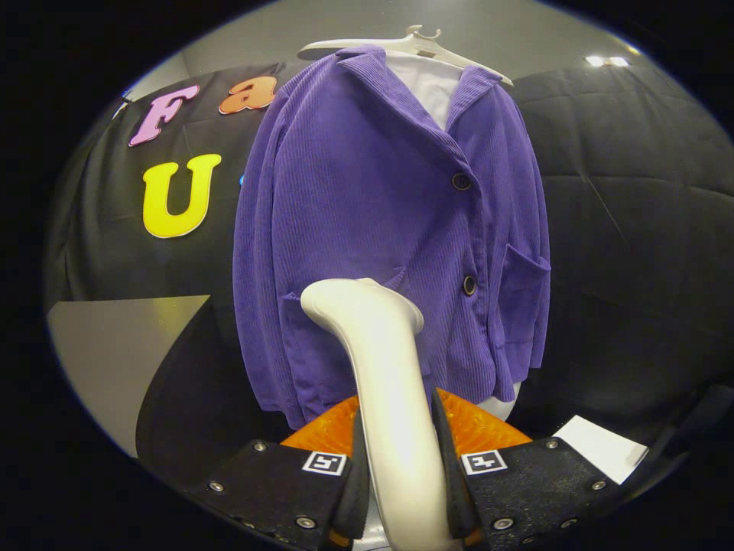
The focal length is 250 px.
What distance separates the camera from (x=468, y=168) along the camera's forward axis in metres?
0.217

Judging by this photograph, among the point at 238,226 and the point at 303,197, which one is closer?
the point at 303,197

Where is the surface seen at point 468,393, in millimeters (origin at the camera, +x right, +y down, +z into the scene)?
(115, 161, 248)

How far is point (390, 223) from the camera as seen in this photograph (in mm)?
233

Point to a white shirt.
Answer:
(432, 84)

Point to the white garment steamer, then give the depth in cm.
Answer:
(385,382), 11.0 cm

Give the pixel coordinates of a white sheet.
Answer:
[605,447]

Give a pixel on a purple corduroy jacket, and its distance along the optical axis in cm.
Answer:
(381, 223), 23.1 cm

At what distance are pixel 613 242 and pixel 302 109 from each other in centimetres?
73.7

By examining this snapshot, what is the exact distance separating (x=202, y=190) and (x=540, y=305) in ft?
3.076

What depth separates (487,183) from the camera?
245 mm

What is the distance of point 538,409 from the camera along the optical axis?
592 mm

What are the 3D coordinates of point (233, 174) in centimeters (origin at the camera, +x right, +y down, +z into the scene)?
(-44.2, -36.8, 66.4)

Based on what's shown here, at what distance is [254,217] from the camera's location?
229mm

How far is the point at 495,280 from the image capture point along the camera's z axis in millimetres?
248

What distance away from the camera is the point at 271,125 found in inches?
8.55

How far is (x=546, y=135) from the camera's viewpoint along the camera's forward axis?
55.1 cm

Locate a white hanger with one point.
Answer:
(417, 45)

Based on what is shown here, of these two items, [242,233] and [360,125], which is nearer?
[360,125]

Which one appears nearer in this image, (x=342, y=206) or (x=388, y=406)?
(x=388, y=406)

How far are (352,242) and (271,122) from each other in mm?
192

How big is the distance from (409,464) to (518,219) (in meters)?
0.315
